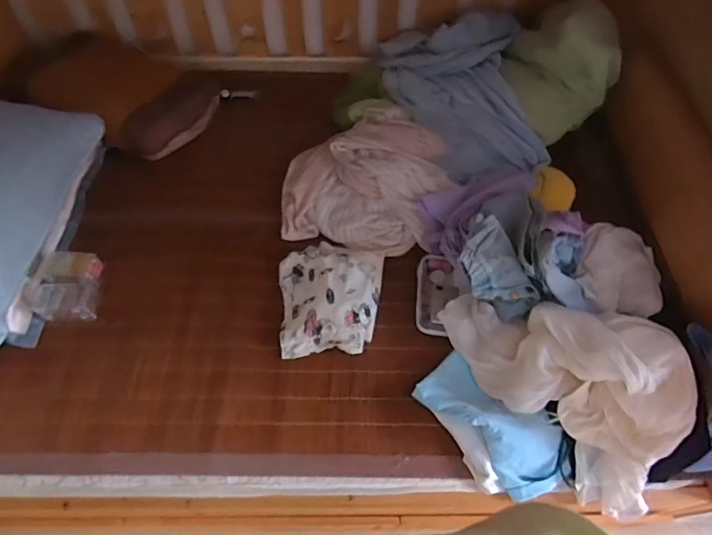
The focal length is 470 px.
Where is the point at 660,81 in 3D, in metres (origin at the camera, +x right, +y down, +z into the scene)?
(0.873, -0.534, 1.347)

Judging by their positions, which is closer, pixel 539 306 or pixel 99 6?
pixel 539 306

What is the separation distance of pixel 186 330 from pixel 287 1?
123.7 centimetres

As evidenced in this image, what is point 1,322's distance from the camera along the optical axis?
1.07 meters

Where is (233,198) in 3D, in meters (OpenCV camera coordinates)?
(-0.386, -0.218, 1.481)

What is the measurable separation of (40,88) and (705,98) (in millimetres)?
2163

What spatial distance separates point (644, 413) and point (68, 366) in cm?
125.2

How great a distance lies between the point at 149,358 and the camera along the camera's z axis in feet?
3.74

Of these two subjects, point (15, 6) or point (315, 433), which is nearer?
point (315, 433)

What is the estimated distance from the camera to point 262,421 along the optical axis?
1033 mm

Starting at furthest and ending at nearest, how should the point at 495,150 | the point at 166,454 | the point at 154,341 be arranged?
the point at 495,150 > the point at 154,341 > the point at 166,454

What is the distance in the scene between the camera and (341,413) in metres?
1.05

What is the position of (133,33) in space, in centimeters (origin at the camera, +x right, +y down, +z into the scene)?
(-81.5, -85.4, 171.7)

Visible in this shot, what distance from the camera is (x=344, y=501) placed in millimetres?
978

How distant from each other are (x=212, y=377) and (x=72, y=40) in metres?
1.44

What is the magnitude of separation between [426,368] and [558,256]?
38.9 centimetres

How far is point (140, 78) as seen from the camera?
5.917ft

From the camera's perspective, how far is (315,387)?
1.08 metres

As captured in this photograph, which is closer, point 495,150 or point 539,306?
point 539,306

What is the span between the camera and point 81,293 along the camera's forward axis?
1170 mm

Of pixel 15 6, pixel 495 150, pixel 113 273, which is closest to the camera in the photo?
pixel 113 273

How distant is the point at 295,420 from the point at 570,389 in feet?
1.96

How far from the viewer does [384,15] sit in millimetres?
1692
